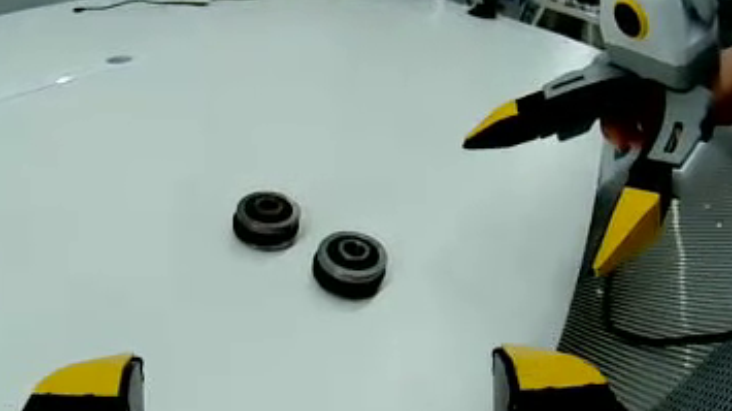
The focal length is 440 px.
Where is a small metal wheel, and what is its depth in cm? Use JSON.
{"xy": [264, 215], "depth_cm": 27.6}
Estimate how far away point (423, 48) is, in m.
0.832
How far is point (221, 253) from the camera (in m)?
0.270
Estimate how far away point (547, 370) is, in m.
0.087
